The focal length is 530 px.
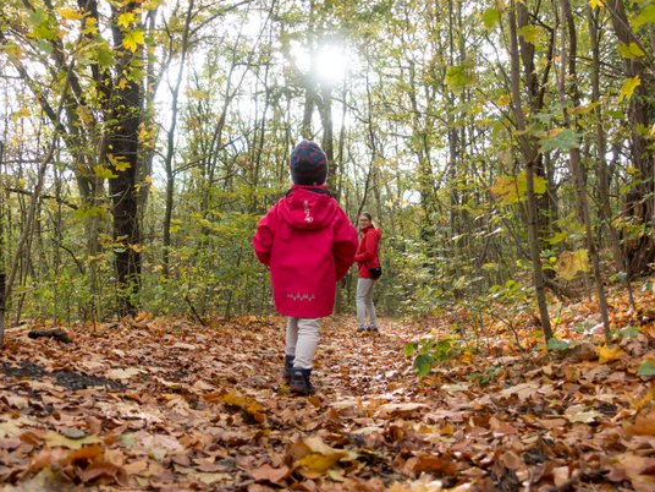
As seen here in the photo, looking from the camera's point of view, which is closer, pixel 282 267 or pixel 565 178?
pixel 282 267

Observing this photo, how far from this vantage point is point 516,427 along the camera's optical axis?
2562mm

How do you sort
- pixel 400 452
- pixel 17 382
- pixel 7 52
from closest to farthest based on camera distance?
1. pixel 400 452
2. pixel 17 382
3. pixel 7 52

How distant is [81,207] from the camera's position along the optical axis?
5296 mm

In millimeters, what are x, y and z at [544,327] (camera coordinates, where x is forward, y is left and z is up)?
(3946, -1615, -606)

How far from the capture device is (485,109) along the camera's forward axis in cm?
456

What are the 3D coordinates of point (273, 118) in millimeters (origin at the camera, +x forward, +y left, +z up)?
(18838, 1947, 4556)

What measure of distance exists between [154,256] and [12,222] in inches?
106

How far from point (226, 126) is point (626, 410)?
442 inches

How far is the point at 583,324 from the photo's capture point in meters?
4.12

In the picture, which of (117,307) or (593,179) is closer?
(117,307)

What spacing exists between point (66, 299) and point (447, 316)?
253 inches

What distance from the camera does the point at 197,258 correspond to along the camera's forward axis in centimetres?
749

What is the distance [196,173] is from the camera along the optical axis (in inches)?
380

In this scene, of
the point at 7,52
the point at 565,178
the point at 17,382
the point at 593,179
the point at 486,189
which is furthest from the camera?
the point at 593,179

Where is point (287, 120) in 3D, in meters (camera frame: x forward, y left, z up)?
(18.49, 1.40, 4.38)

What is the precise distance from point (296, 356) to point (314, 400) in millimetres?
558

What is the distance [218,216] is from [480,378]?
566 centimetres

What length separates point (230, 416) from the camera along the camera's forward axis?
10.1ft

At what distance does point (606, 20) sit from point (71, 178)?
8.53 metres

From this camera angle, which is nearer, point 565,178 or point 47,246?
point 47,246

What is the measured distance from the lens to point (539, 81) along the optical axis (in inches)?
292

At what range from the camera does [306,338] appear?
14.1ft
